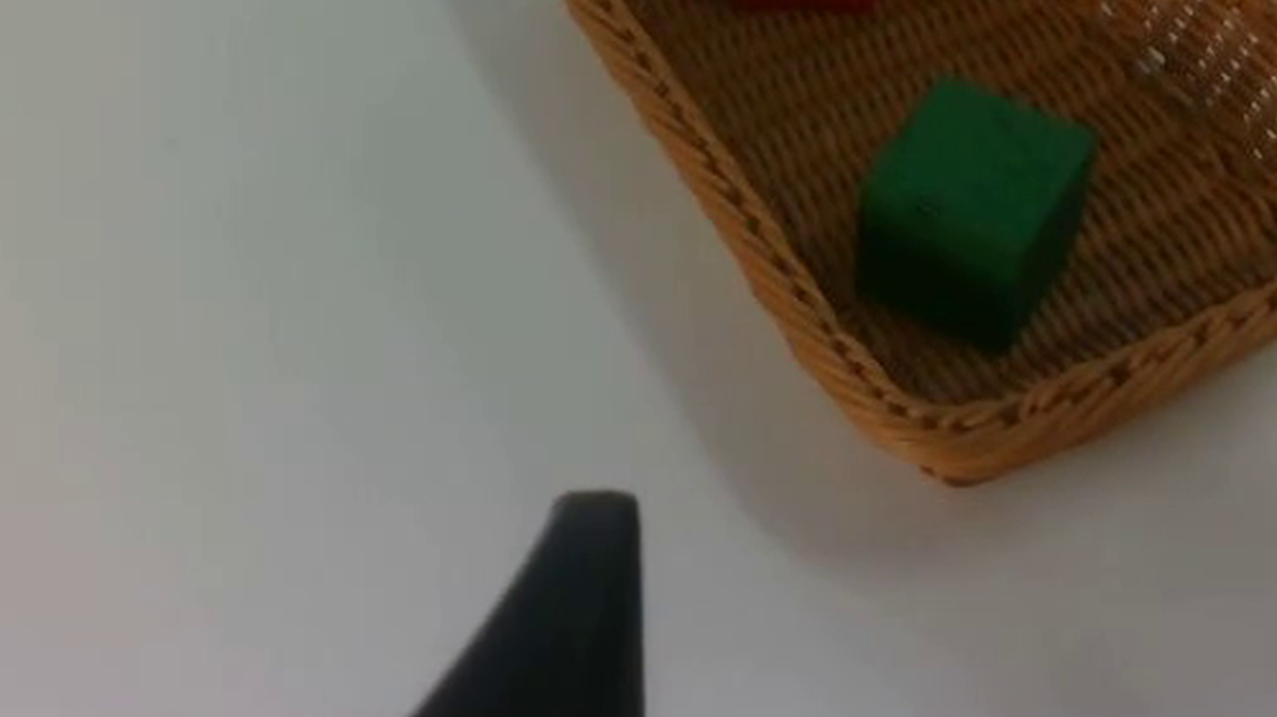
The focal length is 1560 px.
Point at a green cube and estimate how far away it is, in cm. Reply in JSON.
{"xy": [974, 195], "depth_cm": 42.5}
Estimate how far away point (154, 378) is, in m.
0.47
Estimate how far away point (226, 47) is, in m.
0.56
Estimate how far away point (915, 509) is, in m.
0.43
